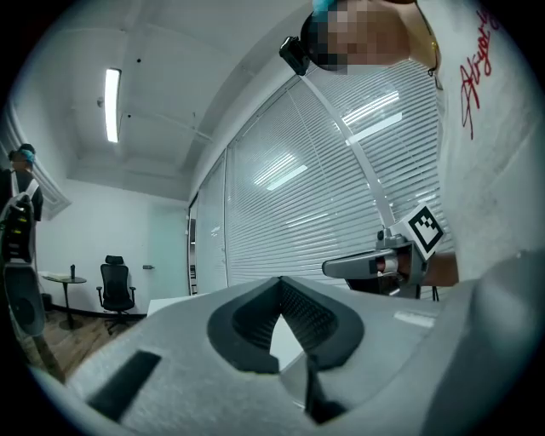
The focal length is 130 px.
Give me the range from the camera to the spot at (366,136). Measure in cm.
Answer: 45.1
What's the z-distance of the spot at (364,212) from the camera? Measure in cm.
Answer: 43.6
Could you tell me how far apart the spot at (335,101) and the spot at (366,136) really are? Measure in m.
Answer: 0.334
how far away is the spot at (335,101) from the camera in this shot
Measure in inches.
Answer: 22.1
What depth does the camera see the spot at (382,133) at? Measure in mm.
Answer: 402
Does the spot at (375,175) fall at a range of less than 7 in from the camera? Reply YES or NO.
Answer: NO
